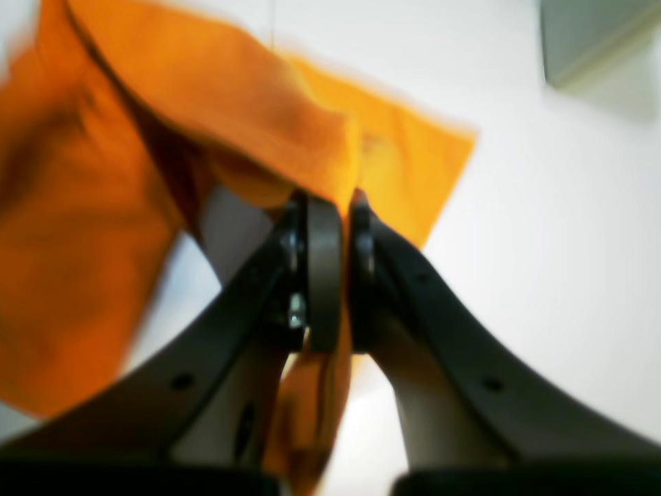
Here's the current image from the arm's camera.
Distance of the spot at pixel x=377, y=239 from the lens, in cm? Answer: 9.7 centimeters.
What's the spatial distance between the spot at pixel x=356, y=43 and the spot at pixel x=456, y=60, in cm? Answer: 11.5 centimeters.
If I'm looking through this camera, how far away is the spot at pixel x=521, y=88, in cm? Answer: 42.2 centimeters.
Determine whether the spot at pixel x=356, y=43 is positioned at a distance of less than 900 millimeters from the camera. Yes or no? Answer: Yes.
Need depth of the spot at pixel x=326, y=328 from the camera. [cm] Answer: 9.7 centimeters.
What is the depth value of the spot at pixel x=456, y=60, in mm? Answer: 409 millimeters.
